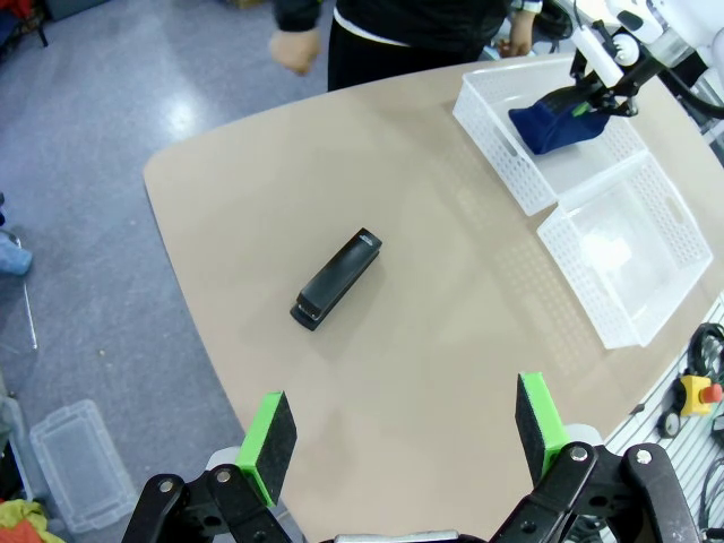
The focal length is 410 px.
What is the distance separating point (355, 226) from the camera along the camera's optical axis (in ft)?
1.568

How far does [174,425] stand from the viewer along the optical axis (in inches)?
45.29

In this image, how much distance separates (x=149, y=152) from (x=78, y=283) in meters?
0.608

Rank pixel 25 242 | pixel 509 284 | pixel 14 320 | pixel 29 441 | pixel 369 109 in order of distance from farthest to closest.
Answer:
pixel 25 242, pixel 14 320, pixel 29 441, pixel 369 109, pixel 509 284

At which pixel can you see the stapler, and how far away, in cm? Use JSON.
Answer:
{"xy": [337, 279], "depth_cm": 39.4}

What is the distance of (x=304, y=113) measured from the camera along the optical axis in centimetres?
52.2

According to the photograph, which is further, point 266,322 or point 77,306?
point 77,306

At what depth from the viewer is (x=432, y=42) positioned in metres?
0.644

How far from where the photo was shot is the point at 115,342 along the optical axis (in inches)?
47.41

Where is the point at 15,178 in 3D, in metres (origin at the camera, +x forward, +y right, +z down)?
(1.323, -1.560, -0.447)

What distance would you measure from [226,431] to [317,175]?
989 mm

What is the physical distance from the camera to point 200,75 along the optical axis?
1.669 metres

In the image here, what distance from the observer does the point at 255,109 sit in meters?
1.640

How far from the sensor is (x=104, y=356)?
1178 mm

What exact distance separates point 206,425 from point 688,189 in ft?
4.743

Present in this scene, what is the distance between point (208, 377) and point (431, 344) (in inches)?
39.29

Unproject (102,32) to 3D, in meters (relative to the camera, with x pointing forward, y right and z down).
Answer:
(1.702, -1.491, -1.405)

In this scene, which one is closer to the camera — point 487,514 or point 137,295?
point 487,514

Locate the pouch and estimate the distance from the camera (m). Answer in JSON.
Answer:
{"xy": [553, 127], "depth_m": 0.492}
